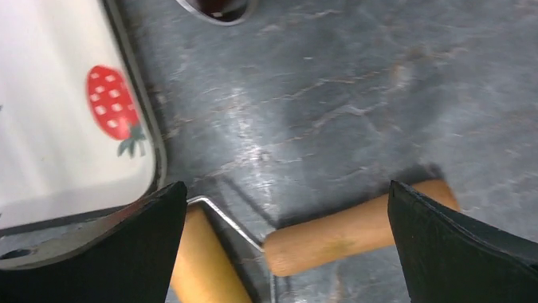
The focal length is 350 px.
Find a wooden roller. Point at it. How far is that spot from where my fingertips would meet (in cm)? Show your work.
Where the fingertips would meet: at (286, 189), depth ≈ 14.9 cm
Wooden roller: at (207, 285), depth ≈ 21.7 cm
Ahead = object depth − fingertip depth = 21.7 − 14.9 = 6.8 cm
Right of the fingertips ≈ -5.0 cm
Down from the fingertips ≈ 6.9 cm
Straight-line distance = √(ahead² + right² + down²) = √(6.8² + (-5.0)² + 6.9²) = 10.9 cm
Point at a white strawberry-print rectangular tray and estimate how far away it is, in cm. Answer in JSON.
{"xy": [55, 147], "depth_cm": 25.3}
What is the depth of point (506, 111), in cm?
18.5
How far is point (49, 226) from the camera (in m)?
0.26
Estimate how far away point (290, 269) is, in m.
0.21
